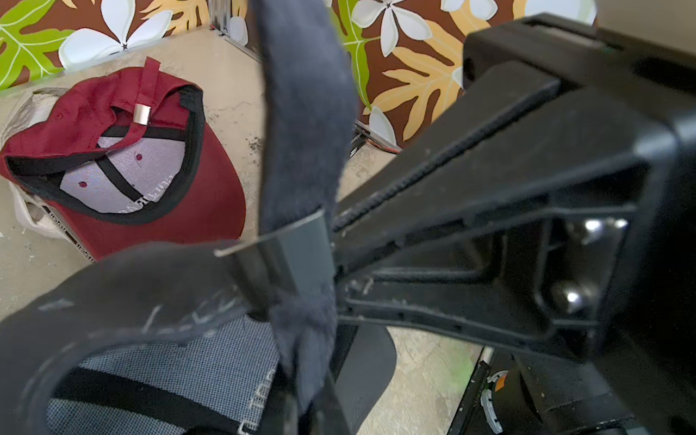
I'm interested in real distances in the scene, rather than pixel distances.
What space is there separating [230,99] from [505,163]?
0.597m

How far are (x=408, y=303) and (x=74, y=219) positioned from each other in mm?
321

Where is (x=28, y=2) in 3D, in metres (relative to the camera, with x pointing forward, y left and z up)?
(0.464, 0.480, 0.300)

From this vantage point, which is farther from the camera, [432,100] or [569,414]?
[432,100]

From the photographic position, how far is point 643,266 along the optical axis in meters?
0.086

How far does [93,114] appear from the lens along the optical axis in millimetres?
371

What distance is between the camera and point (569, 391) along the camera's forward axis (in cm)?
30.3

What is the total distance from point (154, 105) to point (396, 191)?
393 millimetres

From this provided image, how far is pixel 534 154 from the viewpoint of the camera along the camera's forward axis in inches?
3.03

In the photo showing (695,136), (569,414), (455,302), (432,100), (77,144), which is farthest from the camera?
(432,100)

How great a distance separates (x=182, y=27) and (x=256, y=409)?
805 millimetres

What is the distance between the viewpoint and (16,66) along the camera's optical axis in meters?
0.499

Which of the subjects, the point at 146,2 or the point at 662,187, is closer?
the point at 662,187

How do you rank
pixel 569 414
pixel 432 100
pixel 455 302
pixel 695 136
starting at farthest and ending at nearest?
pixel 432 100 > pixel 569 414 > pixel 455 302 > pixel 695 136

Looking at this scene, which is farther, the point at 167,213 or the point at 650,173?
the point at 167,213

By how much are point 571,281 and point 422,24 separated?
21.43 inches

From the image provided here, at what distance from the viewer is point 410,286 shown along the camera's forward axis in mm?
103

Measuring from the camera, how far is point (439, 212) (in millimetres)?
80

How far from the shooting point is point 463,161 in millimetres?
84

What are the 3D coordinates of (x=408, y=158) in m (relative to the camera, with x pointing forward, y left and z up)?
(0.094, -0.014, 0.014)

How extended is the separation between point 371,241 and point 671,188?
0.055 meters

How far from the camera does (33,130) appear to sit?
31.7 cm

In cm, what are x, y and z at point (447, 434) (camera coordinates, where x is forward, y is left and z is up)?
(38.9, -9.1, -19.1)
